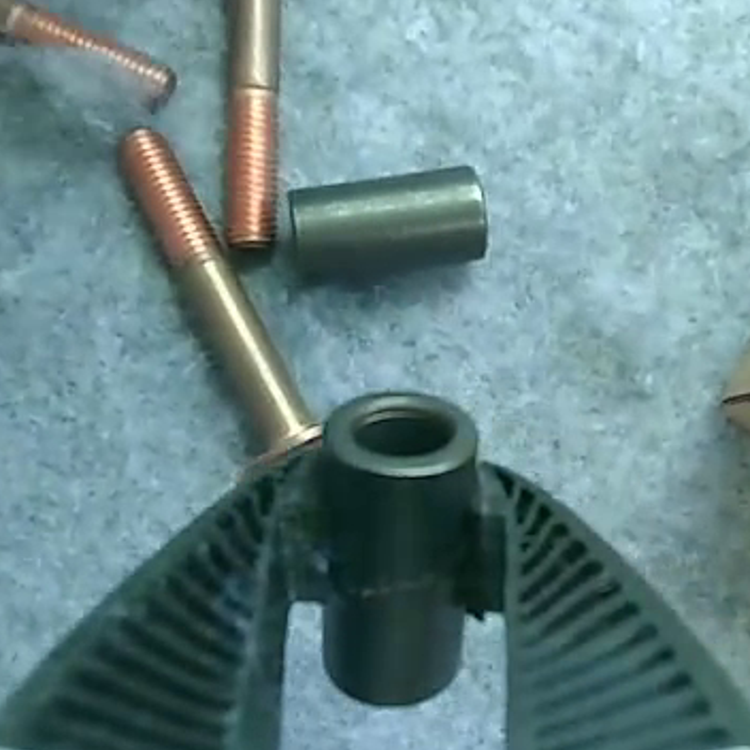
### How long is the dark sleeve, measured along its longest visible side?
3.8 centimetres

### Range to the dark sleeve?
10.7 centimetres

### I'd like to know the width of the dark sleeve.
1.9 centimetres

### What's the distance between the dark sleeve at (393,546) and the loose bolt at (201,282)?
8.2 centimetres

